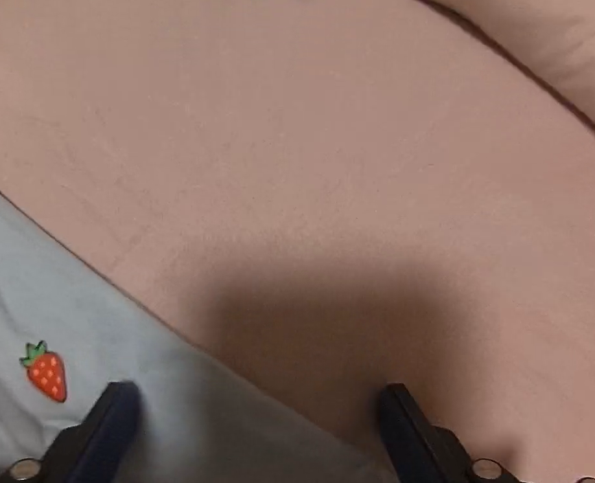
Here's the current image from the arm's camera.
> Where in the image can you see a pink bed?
(328, 114)
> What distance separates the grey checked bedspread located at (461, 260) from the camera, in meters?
I can't spot any grey checked bedspread.
